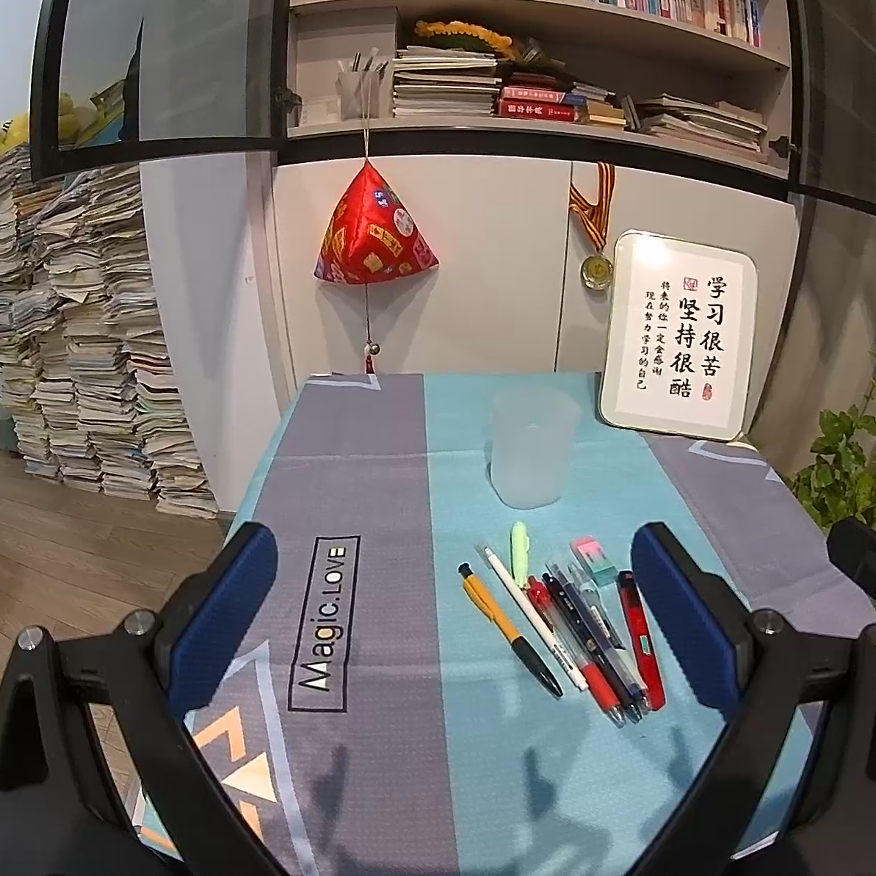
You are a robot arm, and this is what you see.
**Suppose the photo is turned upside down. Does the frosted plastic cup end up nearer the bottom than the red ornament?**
no

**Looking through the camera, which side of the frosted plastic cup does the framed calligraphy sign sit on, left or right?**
right

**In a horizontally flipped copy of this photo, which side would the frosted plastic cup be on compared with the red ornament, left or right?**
left

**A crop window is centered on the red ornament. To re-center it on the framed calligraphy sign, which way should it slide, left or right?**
right

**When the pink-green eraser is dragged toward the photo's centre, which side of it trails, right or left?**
right

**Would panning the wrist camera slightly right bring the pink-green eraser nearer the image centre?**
yes

